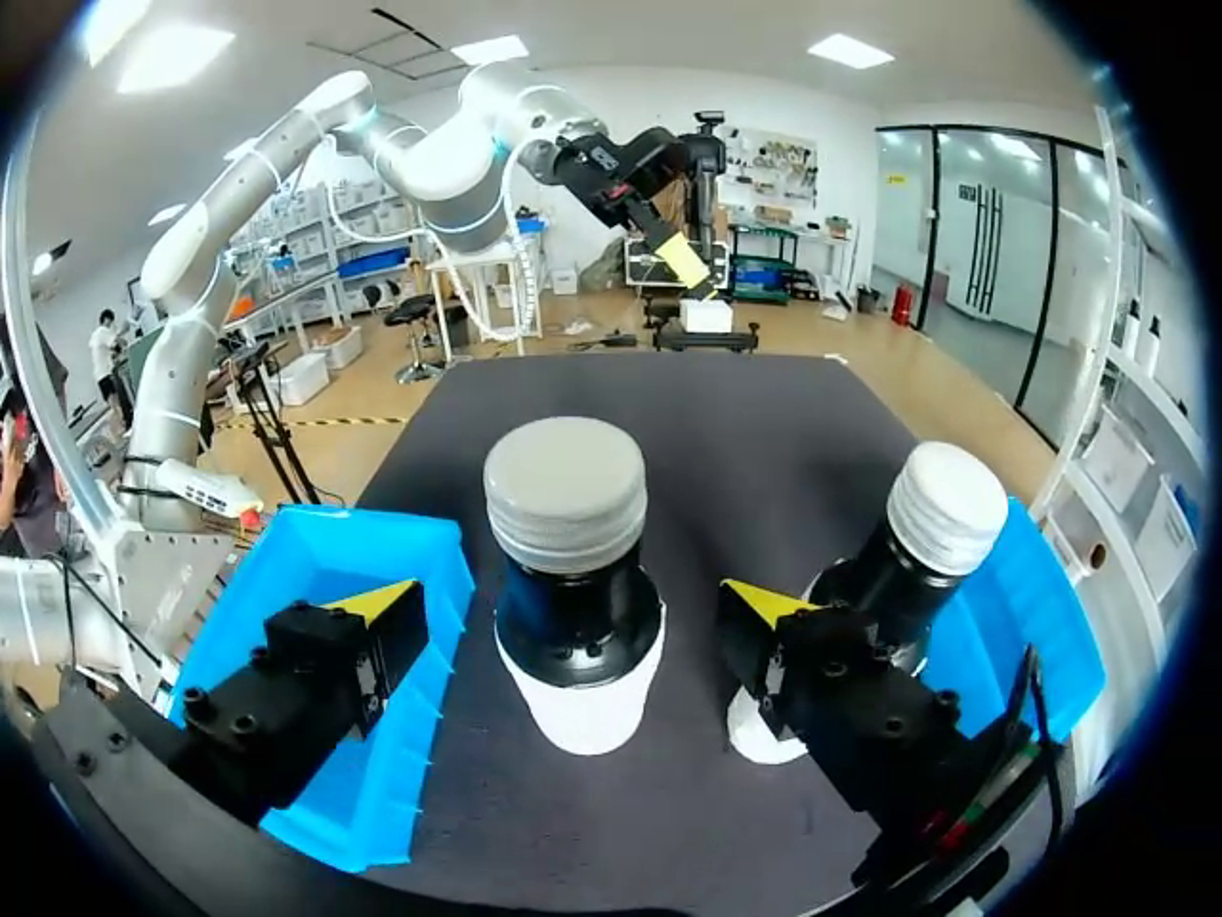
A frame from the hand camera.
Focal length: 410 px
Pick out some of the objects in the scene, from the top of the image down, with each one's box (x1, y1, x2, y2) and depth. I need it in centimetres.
1. white storage box: [374, 204, 407, 235], 319.8 cm
2. white storage box: [342, 214, 378, 239], 323.0 cm
3. blue plastic bin: [336, 246, 409, 279], 339.8 cm
4. white storage box: [552, 269, 579, 294], 372.2 cm
5. red fire extinguisher: [892, 285, 913, 327], 301.3 cm
6. black stool: [384, 294, 443, 384], 220.5 cm
7. white storage box: [680, 298, 733, 332], 228.5 cm
8. white storage box: [313, 327, 363, 371], 254.1 cm
9. white storage box: [273, 353, 330, 407], 216.9 cm

